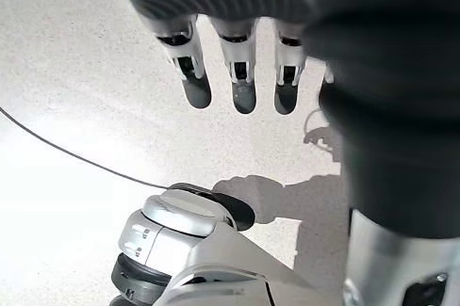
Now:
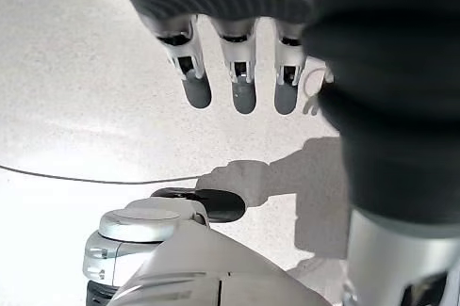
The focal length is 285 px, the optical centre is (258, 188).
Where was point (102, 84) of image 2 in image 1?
[153, 73]
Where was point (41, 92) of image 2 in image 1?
[95, 66]
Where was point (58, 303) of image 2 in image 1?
[52, 268]
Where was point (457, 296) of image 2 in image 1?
out of view
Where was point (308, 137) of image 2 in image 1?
[329, 170]
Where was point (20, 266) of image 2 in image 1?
[26, 223]
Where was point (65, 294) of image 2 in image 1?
[61, 261]
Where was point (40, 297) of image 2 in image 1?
[36, 258]
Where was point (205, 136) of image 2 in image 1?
[233, 144]
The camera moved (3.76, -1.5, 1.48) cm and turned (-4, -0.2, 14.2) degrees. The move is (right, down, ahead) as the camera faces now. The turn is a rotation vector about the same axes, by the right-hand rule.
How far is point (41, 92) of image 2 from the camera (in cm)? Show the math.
Same point in image 1: (95, 66)
Lens distortion: too large to triangulate
Estimated depth ≈ 59.4 cm
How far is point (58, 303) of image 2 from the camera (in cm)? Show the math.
Same point in image 1: (52, 268)
Lens distortion: too large to triangulate
Estimated depth ≈ 60.0 cm
